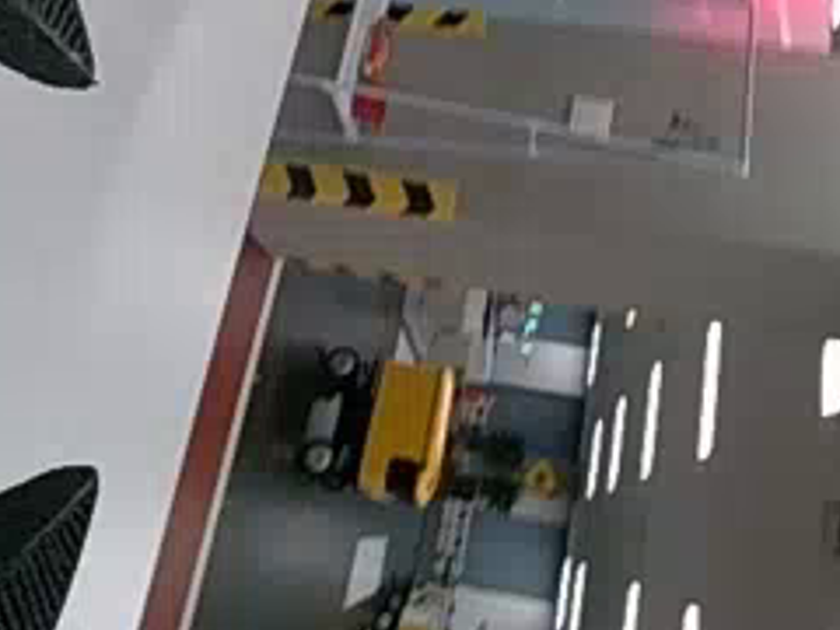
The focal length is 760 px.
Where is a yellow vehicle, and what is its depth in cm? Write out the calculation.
Location: (383, 407)
Opposite edges: (367, 494), (389, 363)
Size in pixels = √((389 − 367)² + (494 − 363)²) = 133 px
True size ≈ 71.5 cm
Distance from the camera = focal length × true size ÷ size in pixels = 760 × 71.5 ÷ 133 = 408.6 cm
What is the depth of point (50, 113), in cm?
39.1
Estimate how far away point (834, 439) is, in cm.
383.9
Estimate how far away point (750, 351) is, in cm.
549.8
